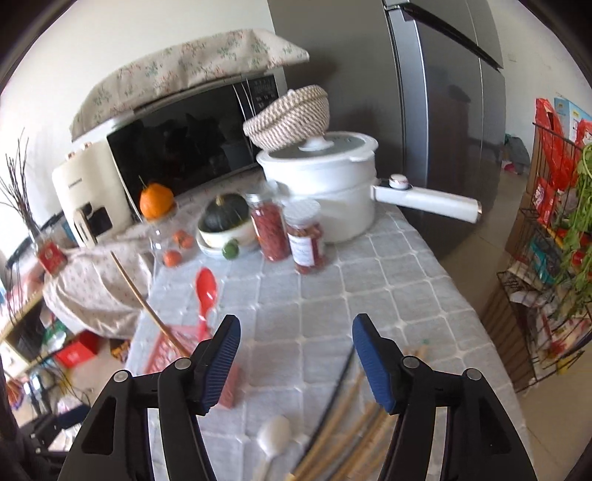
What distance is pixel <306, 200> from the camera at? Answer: 35.5cm
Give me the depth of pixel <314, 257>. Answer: 37.1cm
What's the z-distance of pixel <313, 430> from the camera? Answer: 20.7cm
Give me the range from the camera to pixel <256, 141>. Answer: 38.8cm
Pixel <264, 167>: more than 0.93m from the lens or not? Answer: no
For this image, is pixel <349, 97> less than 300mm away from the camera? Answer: no
